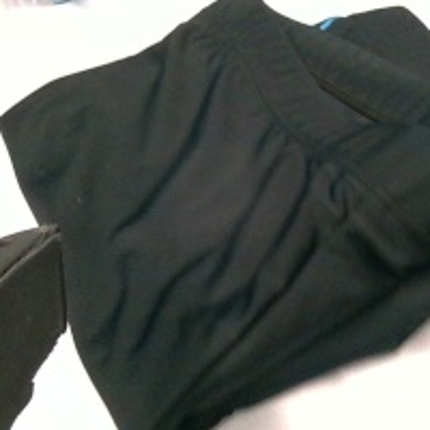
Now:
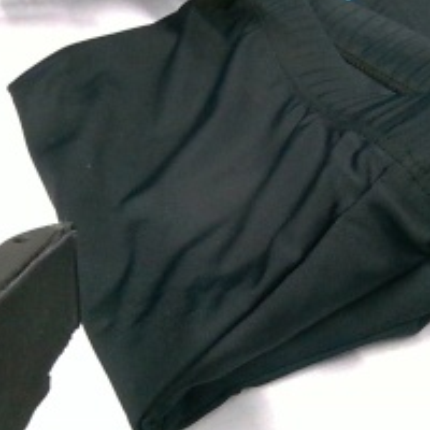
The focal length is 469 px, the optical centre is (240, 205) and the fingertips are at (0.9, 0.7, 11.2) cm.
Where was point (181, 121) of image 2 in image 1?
[167, 152]
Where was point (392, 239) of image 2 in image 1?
[370, 265]
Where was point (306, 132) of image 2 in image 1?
[286, 161]
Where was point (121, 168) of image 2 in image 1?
[110, 201]
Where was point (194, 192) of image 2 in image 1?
[182, 223]
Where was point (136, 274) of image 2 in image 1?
[129, 305]
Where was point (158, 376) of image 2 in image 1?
[155, 406]
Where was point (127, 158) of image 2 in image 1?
[116, 190]
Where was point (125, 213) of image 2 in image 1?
[116, 246]
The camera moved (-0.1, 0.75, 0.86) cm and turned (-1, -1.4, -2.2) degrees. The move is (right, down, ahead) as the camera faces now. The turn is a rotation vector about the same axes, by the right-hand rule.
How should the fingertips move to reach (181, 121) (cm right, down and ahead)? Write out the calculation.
In image 1: (167, 152)
Lens distortion: small
Without the rotation = (167, 152) rotated by (1, 1.4, 2.2) degrees = (181, 141)
Disparity in y = 141 − 121 = 20 px
Pixels from centre = 141 − 205 = -64 px
Depth = (focal length × move down − pixels from centre × move ahead) / disparity = (469 × 0.75 − (-64) × 0.86) / 20 = (351.75 − (-55.04)) / 20 = 406.79 / 20 = 20.3 cm
Right of the camera = (x − centre x) × depth / focal length = (181 − 240) × 20.3 / 469 = -2.6 cm
Down from the camera = (y − centre y) × depth / focal length = (121 − 205) × 20.3 / 469 = -3.6 cm
From the fingertips = (right, down, depth) − fingertips = (-2.6, -3.6, 20.3) − (0.9, 0.7, 11.2) = (-3.5, -4.3, 9.1) cm
If I closed now, would that point be between the fingertips? no
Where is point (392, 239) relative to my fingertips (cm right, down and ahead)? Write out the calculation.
In image 1: (370, 265)
Lens distortion: small
Without the rotation = (370, 265) rotated by (1, 1.4, 2.2) degrees = (380, 262)
Disparity in y = 262 − 239 = 23 px
Pixels from centre = 262 − 205 = 57 px
Depth = (focal length × move down − pixels from centre × move ahead) / disparity = (469 × 0.75 − 57 × 0.86) / 23 = (351.75 − 49.02) / 23 = 302.73 / 23 = 13.2 cm
Right of the camera = (x − centre x) × depth / focal length = (392 − 240) × 13.2 / 469 = 4.3 cm
Down from the camera = (y − centre y) × depth / focal length = (239 − 205) × 13.2 / 469 = 1.0 cm
From the fingertips = (right, down, depth) − fingertips = (4.3, 1.0, 13.2) − (0.9, 0.7, 11.2) = (3.4, 0.3, 2.0) cm
If I closed now, would that point be between the fingertips? no
